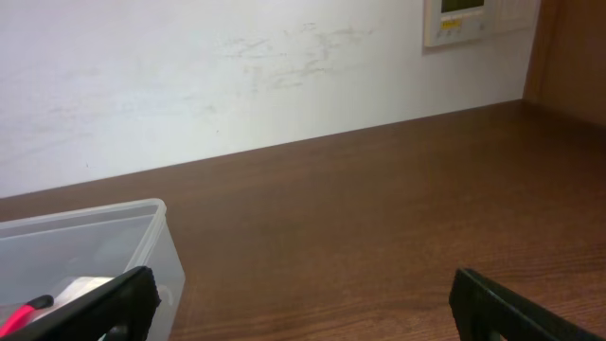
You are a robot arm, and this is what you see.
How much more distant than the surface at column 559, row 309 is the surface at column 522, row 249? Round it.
about 6 cm
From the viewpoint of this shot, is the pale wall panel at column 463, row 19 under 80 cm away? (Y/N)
Y
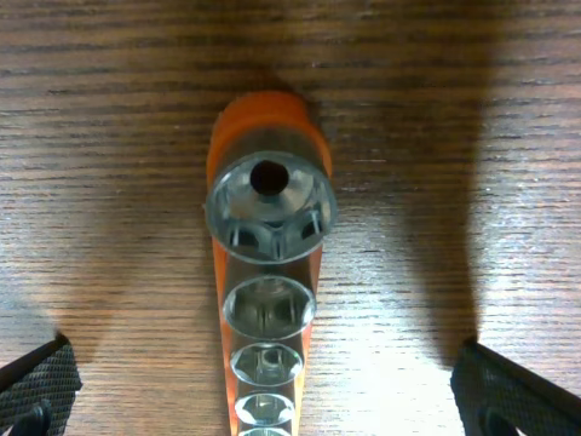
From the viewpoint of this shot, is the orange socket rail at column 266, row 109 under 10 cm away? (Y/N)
Y
